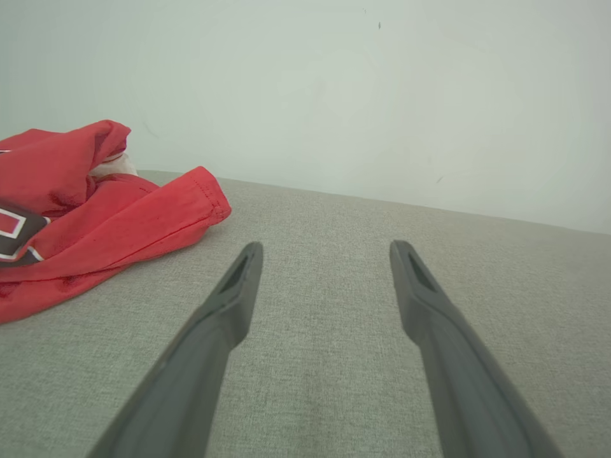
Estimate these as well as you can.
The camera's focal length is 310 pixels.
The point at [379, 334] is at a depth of 24 centimetres.
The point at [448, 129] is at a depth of 60 centimetres.
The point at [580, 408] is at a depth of 20 centimetres.
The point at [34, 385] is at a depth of 19 centimetres.
